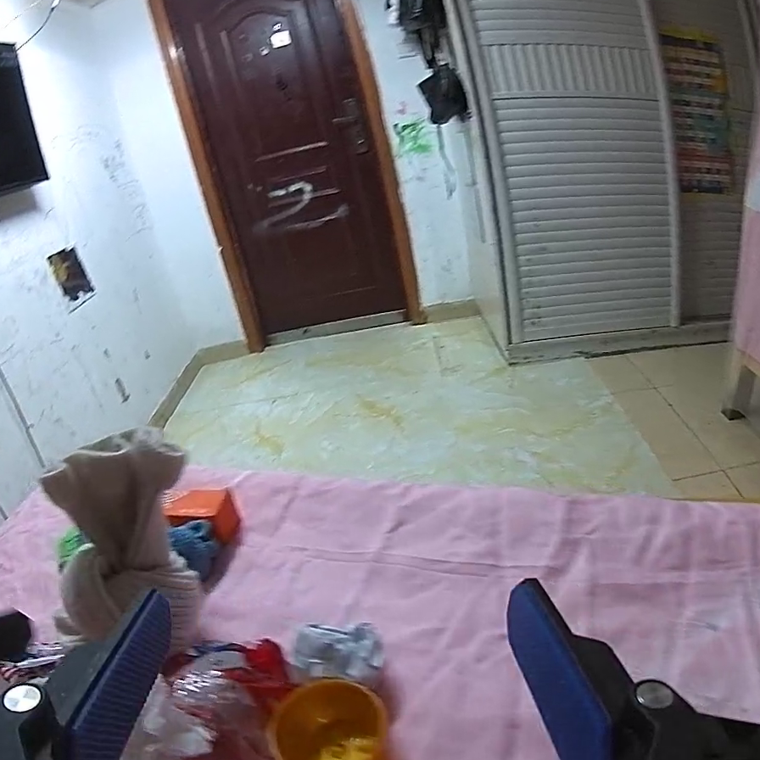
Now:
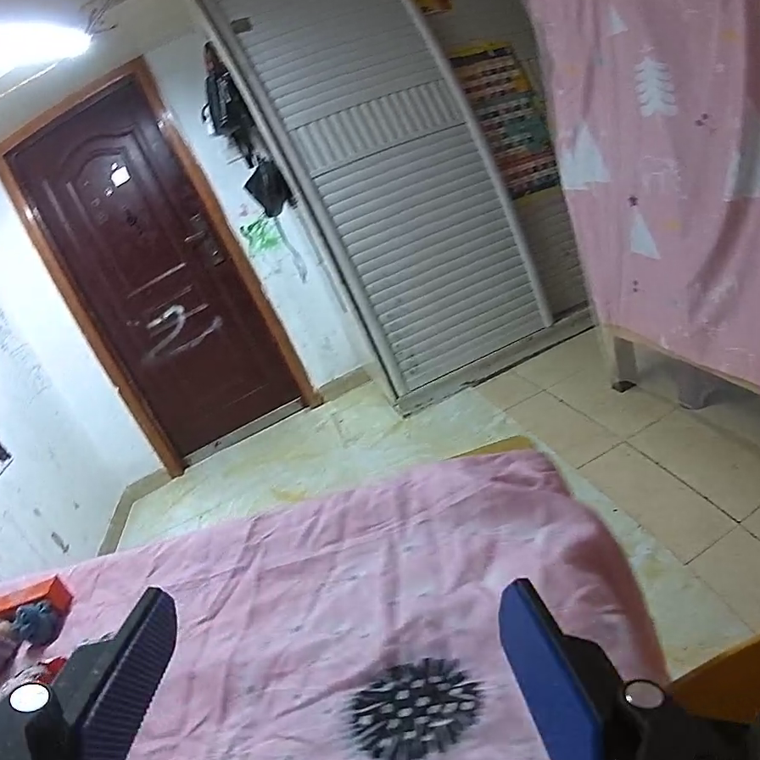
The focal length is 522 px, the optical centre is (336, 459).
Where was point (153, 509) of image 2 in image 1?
[223, 378]
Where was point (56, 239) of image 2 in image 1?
[195, 84]
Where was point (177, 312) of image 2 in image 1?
[304, 189]
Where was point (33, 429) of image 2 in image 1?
[123, 267]
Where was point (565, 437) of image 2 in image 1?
[668, 443]
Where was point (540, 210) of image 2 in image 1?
[701, 212]
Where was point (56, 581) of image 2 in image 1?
[227, 501]
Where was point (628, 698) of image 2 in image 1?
on the gripper
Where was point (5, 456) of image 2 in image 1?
[88, 289]
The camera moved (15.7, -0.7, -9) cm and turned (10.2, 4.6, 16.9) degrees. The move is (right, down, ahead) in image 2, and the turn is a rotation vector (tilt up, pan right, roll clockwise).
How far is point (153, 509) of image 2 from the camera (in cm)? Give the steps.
Same point in image 1: (223, 378)
Lens distortion: too large to triangulate
Depth by eye: about 250.1 cm
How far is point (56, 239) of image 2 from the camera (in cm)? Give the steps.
Same point in image 1: (195, 84)
Lens distortion: too large to triangulate
Depth by eye: about 214.8 cm
